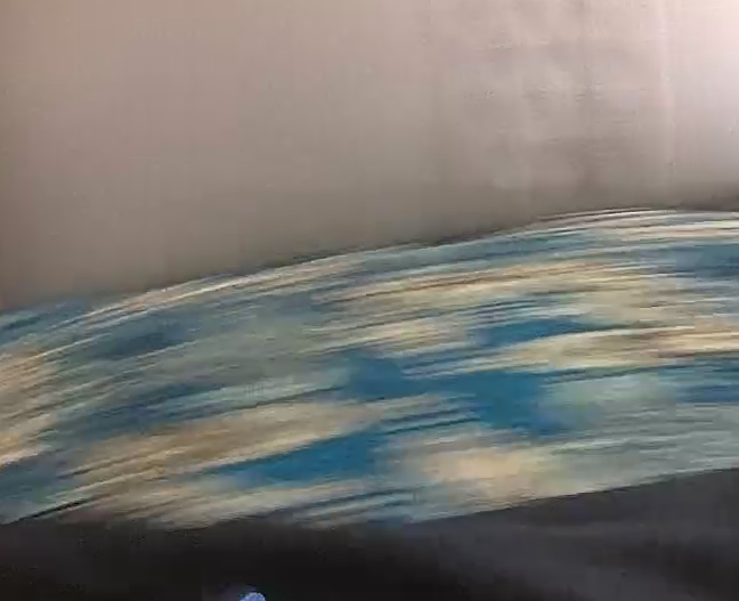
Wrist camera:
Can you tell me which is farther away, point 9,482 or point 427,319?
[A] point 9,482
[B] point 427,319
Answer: B
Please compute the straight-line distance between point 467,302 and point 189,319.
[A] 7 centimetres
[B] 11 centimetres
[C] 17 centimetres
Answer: B
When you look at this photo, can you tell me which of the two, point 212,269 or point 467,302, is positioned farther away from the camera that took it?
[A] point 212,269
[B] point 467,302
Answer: A
